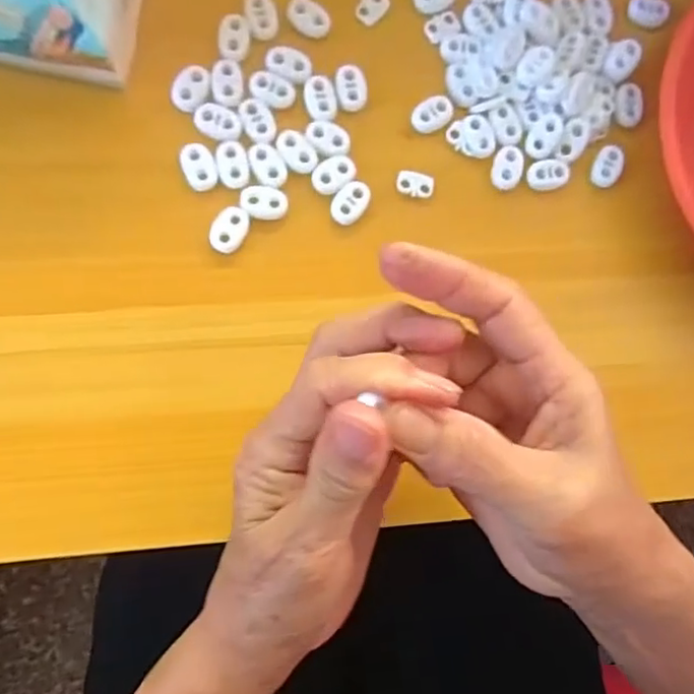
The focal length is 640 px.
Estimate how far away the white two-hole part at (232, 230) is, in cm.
30.8
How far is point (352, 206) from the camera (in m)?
0.313
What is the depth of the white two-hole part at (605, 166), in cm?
33.6
